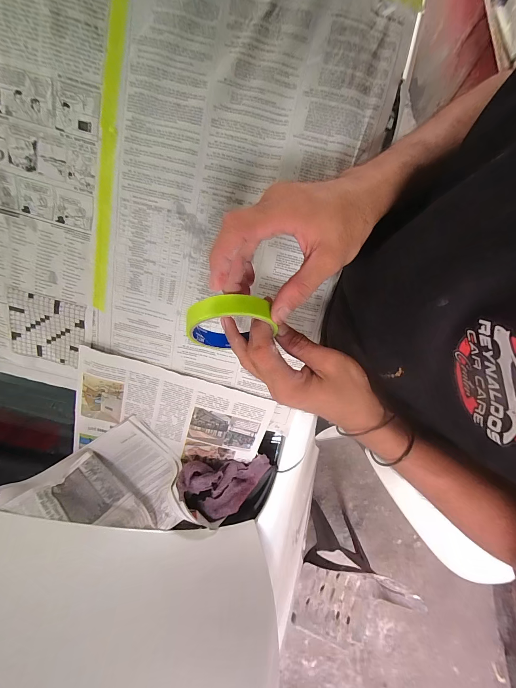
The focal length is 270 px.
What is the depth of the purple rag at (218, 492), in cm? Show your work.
Edge pixels: (179, 473), (268, 473)
Physical size: about 15.5 cm
Size in the image = 268 - 179 = 89 px
Distance from the camera = focal length * physical size / size in the image = 270 * 15.5 / 89 = 47.0 cm
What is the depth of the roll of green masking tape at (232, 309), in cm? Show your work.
Edge pixels: (185, 325), (277, 326)
Physical size: about 8.8 cm
Size in the image = sqrt((277 - 185)^2 + (326 - 325)^2) = 92 px
Distance from the camera = focal length * physical size / size in the image = 270 * 8.8 / 92 = 25.8 cm
